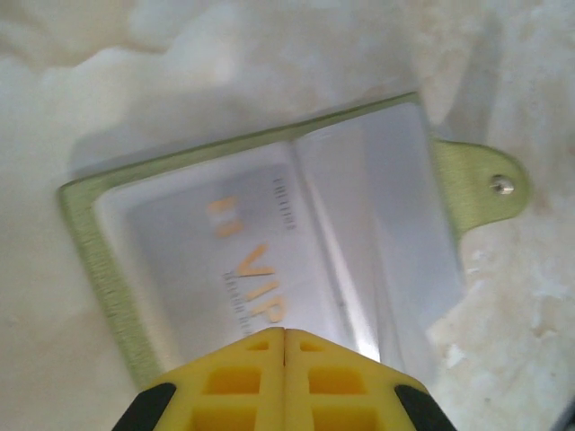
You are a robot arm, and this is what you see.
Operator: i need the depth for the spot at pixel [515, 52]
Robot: Roughly 22.6 cm
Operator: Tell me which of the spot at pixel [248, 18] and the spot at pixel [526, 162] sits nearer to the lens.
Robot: The spot at pixel [248, 18]
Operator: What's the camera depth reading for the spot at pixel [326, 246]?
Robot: Roughly 12.8 cm
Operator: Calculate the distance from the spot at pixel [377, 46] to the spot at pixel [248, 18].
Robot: Roughly 6.6 cm
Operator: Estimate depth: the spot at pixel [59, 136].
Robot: Roughly 9.5 cm
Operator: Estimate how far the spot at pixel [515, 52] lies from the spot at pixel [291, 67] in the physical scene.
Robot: Roughly 18.0 cm
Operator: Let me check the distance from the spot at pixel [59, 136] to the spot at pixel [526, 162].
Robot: Roughly 25.9 cm
